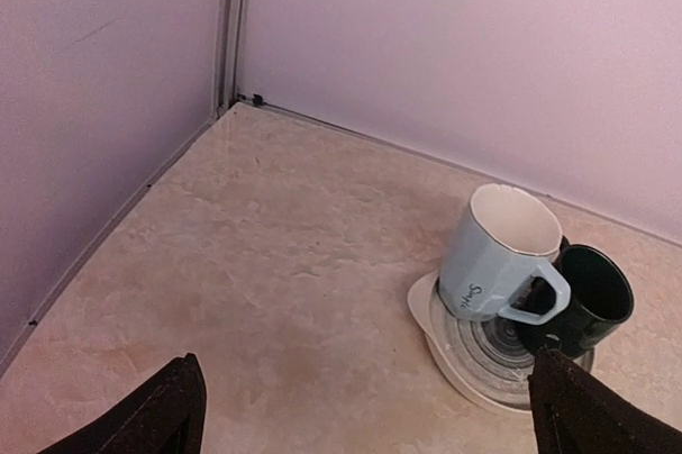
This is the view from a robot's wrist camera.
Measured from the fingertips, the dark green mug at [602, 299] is 0.330 m away.
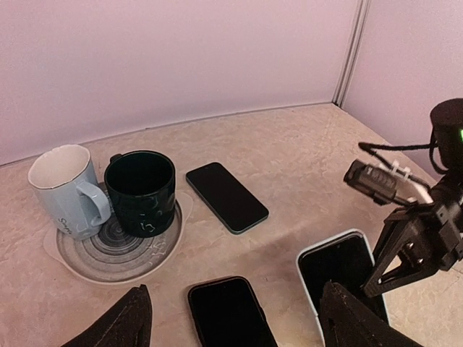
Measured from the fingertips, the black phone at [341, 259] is 0.155 m away.
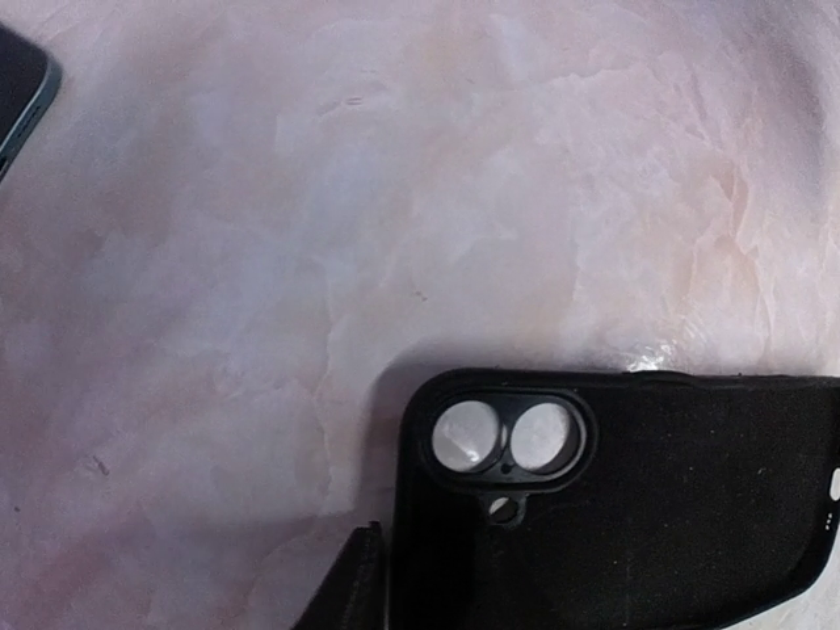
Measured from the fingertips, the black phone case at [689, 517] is 0.071 m away.
